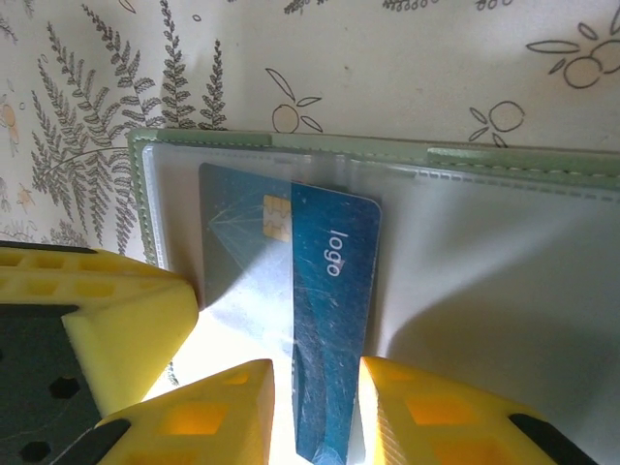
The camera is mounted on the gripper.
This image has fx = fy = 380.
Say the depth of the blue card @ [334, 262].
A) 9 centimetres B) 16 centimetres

A

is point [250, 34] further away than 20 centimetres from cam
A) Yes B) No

B

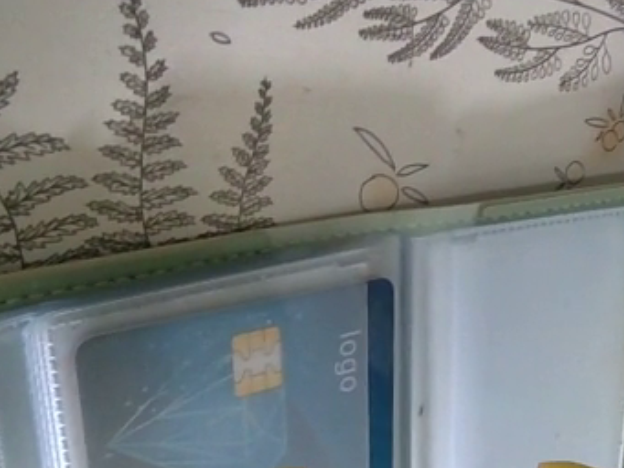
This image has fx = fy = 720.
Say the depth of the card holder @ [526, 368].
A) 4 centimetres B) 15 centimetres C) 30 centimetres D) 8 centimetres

B

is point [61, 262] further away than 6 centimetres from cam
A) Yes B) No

A

